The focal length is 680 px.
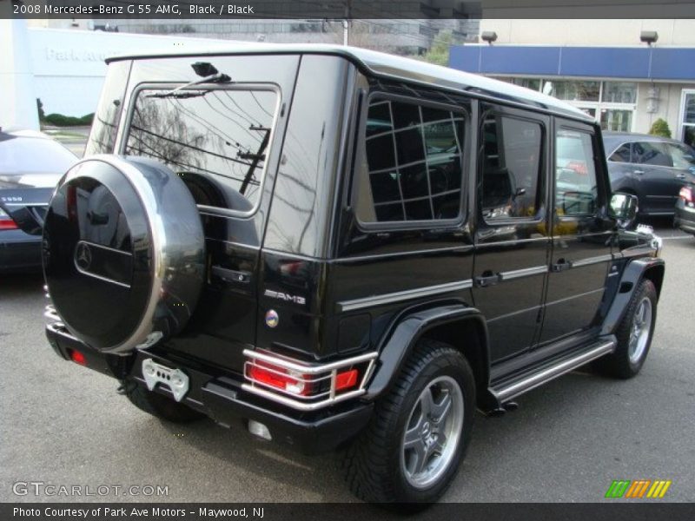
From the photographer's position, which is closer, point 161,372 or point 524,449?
point 161,372

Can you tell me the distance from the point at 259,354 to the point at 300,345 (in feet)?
0.63

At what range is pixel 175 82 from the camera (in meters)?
3.29

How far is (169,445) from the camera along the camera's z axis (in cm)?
384

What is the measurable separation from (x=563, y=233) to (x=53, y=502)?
129 inches

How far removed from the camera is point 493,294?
12.2ft

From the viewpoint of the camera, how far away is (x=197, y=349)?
123 inches

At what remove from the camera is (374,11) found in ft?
121

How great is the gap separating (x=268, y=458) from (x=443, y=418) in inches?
40.5

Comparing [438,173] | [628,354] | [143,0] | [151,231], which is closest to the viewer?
[151,231]

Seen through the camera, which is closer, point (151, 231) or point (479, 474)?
point (151, 231)

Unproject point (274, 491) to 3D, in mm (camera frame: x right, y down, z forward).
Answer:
(-366, 1167, 3404)

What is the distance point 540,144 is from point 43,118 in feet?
112

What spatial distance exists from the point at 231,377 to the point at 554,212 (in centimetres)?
234

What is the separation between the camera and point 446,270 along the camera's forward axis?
333 cm

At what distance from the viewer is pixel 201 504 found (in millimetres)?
3277

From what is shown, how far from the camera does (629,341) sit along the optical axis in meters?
5.19

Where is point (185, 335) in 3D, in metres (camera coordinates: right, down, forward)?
(-0.75, 0.35, 3.14)

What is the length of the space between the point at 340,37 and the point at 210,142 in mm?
42113

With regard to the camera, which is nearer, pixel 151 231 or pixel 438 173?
pixel 151 231

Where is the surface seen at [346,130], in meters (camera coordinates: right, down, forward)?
(-0.01, -0.53, 2.74)

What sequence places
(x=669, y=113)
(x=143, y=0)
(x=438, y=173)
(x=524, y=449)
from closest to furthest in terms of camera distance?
(x=438, y=173) < (x=524, y=449) < (x=669, y=113) < (x=143, y=0)

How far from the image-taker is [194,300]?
9.55 ft
